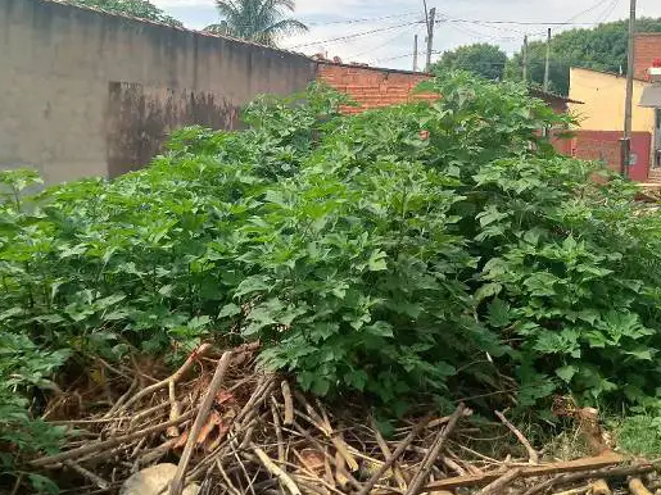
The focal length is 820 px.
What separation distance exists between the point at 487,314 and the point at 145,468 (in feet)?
6.29

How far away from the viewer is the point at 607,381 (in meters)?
4.05

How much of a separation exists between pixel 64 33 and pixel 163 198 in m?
6.11

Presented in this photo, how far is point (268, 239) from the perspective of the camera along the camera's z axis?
12.8ft

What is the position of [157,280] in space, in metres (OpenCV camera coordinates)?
(-0.90, 0.17, 4.36)

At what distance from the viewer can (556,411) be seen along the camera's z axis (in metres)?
4.04

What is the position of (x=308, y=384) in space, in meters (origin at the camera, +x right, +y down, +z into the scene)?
(-0.09, 0.59, 3.64)

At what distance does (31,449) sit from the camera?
3.25 metres

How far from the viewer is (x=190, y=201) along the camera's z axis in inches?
188

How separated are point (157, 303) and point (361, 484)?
4.91 feet

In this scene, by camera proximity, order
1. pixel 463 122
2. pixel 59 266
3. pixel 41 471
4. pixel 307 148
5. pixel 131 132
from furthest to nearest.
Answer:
pixel 131 132
pixel 307 148
pixel 463 122
pixel 59 266
pixel 41 471

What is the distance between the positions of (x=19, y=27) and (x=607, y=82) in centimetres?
2667

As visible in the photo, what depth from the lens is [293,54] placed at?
550 inches

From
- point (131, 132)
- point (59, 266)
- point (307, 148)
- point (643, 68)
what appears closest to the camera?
point (59, 266)

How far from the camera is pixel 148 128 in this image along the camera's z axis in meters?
11.3

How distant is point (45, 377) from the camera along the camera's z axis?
13.2 ft

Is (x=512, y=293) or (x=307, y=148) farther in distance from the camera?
(x=307, y=148)

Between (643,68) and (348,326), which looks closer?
(348,326)

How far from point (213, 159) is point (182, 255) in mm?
1513

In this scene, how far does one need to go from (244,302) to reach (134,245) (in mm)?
656

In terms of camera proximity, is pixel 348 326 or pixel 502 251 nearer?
pixel 348 326

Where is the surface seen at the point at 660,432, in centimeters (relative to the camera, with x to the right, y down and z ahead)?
(149, 84, 370)

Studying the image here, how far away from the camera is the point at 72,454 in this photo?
344 centimetres
